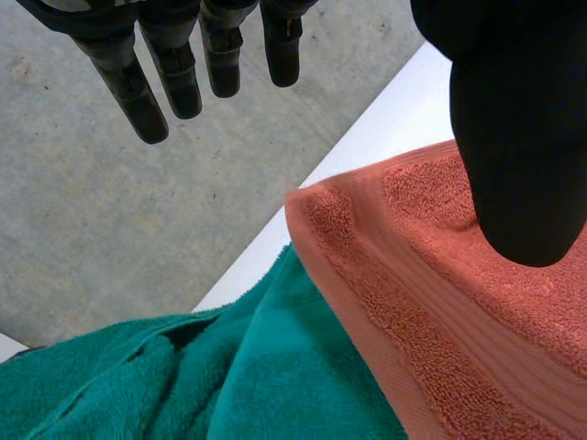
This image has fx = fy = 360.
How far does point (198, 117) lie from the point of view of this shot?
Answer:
56.6 cm
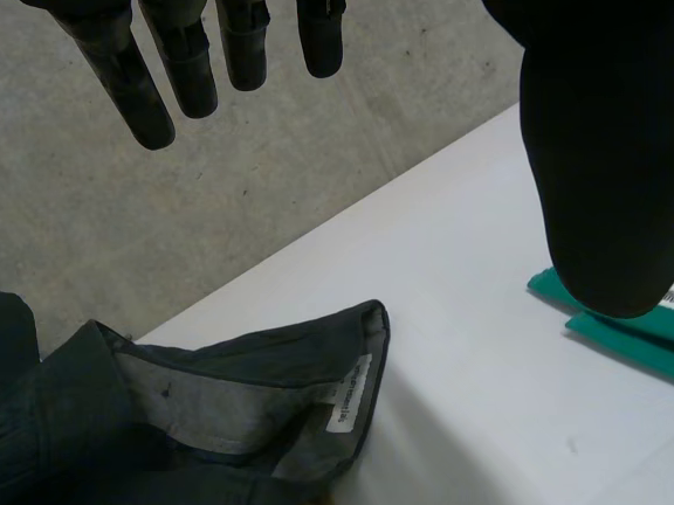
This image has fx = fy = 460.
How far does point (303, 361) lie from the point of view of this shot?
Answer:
32.4 cm
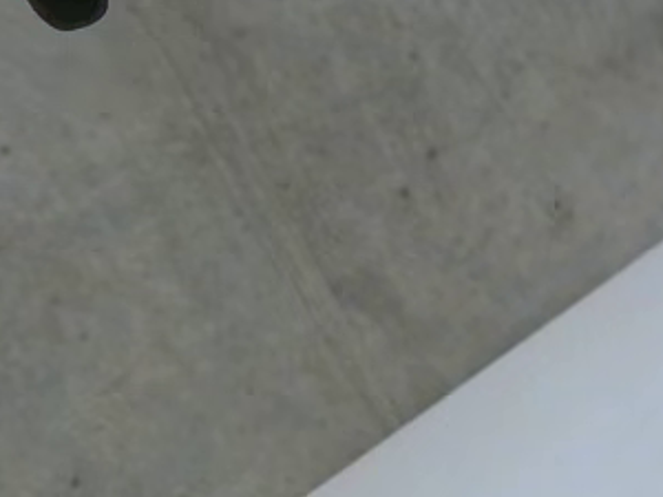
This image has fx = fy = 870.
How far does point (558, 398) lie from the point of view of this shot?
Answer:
53.6 cm
